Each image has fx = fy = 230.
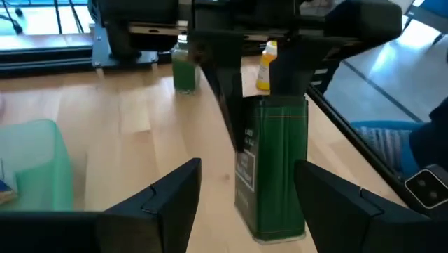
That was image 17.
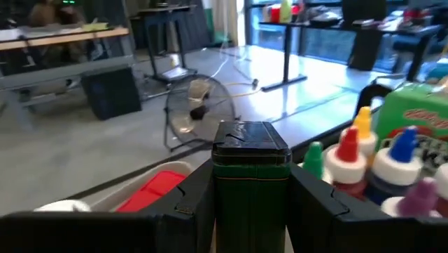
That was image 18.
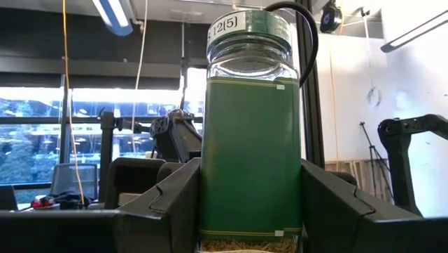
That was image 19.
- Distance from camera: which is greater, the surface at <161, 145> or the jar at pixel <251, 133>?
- the surface at <161, 145>
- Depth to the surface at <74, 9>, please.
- 2.884 metres
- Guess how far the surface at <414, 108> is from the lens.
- 2.885 metres
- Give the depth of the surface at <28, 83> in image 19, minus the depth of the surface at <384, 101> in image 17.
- 0.828 metres
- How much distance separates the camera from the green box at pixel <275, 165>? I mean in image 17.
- 0.124 metres
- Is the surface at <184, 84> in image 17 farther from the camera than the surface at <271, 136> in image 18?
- yes
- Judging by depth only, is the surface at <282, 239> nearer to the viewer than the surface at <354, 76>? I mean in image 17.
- yes
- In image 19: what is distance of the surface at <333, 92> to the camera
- 3.314 metres
